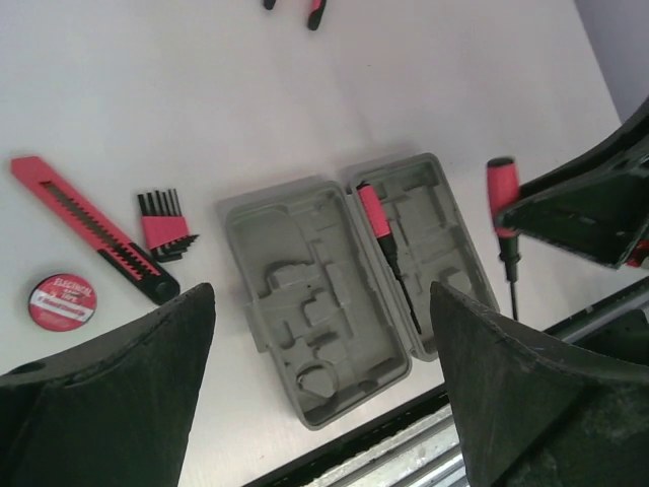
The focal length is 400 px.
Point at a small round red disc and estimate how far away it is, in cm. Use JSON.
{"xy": [64, 296], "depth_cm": 28.8}
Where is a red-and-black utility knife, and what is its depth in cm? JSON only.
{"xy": [92, 228], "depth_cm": 30.5}
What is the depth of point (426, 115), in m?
0.482
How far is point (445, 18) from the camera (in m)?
0.532
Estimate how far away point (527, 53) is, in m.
0.590
